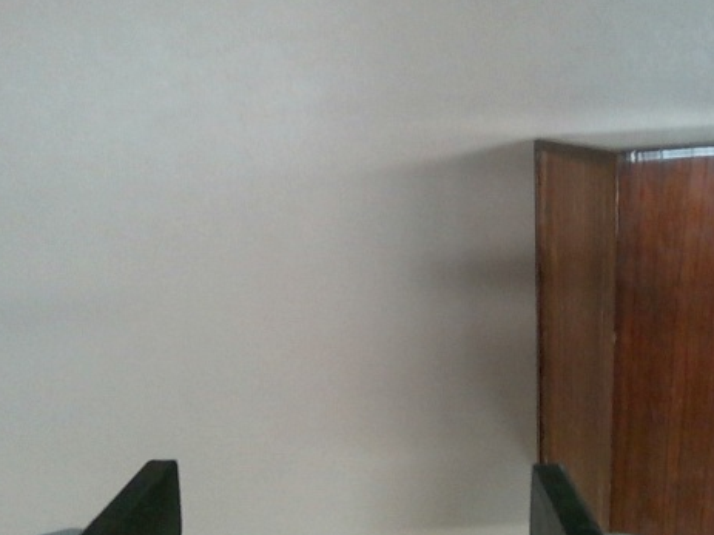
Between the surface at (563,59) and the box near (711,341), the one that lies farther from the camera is the surface at (563,59).
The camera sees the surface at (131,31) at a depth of fifty-four centimetres.
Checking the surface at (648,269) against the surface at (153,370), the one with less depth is the surface at (648,269).
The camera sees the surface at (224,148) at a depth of fifty-six centimetres.
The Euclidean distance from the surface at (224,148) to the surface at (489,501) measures forty-five centimetres.
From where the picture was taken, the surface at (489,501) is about sixty-three centimetres away.
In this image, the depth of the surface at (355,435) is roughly sixty-two centimetres.
